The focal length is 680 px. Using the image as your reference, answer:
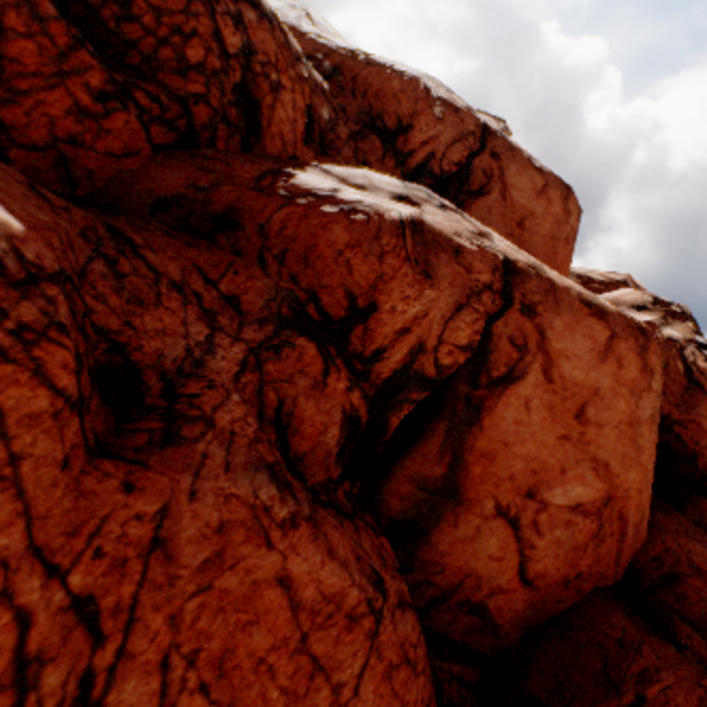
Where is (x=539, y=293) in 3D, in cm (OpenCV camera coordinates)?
(571, -183, 2004)

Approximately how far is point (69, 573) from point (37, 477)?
4.65 ft

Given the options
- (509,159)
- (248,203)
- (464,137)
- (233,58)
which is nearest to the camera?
(248,203)

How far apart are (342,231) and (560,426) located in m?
8.92

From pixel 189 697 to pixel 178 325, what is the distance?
5.97m

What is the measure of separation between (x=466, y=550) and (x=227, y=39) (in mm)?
14918

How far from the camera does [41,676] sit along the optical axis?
924 cm

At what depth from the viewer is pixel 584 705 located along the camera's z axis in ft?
52.0

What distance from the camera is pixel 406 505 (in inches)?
709

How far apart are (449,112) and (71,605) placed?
2682 cm

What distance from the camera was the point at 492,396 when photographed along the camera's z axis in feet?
62.0

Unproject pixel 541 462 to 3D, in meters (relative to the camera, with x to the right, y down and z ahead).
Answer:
(5.50, 3.14, 19.19)

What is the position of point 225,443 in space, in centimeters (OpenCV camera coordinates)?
(-207, 153, 1248)

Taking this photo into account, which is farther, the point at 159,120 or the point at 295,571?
the point at 159,120

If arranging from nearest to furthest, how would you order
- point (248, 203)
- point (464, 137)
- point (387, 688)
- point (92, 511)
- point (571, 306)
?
point (92, 511)
point (387, 688)
point (248, 203)
point (571, 306)
point (464, 137)

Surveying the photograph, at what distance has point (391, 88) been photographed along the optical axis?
94.4 ft

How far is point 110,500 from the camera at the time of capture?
10.4 metres

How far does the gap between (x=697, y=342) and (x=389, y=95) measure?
18758 mm

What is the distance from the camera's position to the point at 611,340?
69.6ft

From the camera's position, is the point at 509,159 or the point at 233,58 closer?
the point at 233,58

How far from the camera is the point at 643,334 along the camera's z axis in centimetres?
2225

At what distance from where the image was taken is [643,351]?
22.0 metres

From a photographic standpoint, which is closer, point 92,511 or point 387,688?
point 92,511
